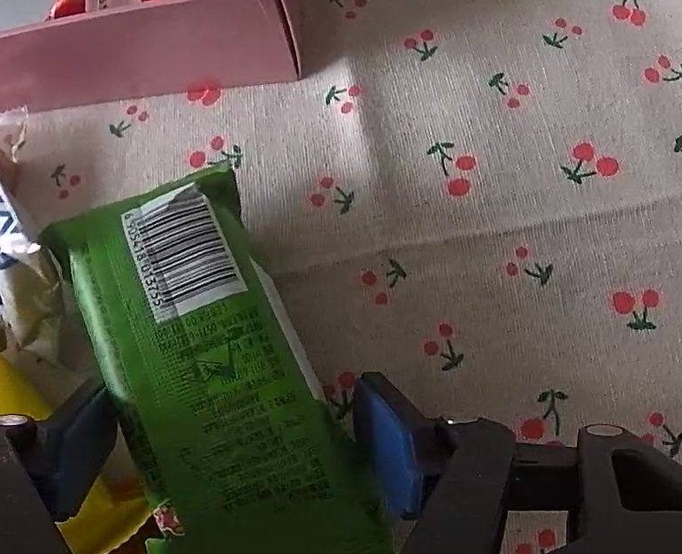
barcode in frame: True.
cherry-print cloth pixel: (x=590, y=62)
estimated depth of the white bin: Not found.
